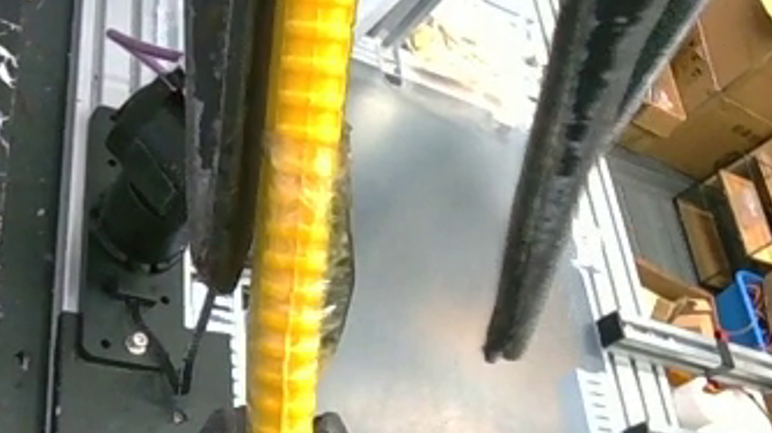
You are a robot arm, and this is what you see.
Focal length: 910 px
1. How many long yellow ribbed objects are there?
Just one
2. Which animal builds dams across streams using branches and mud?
The beaver
3. Which side of the fingers is the spot seen at (304,98) on, and how far over (cm)?
right by 0.4cm
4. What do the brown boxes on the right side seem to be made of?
They seem to be made of cardboard.
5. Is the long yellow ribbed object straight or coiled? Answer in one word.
Straight
6. How much reach is still needed along the approach axis to get level with the spot seen at (304,98) (cm)?
0.7cm
